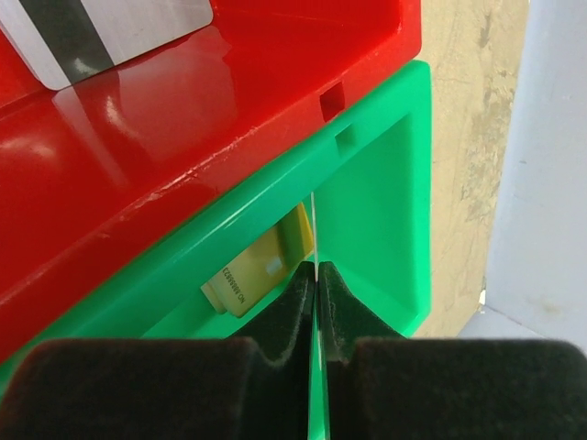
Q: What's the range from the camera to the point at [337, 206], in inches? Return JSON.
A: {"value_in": 6.7}
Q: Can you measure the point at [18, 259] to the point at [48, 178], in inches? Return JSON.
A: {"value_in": 0.9}
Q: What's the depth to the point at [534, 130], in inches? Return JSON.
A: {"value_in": 15.3}
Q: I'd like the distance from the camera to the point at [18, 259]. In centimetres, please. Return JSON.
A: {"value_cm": 6.5}
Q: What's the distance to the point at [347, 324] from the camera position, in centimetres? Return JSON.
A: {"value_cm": 8.4}
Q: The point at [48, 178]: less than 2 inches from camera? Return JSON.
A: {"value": false}
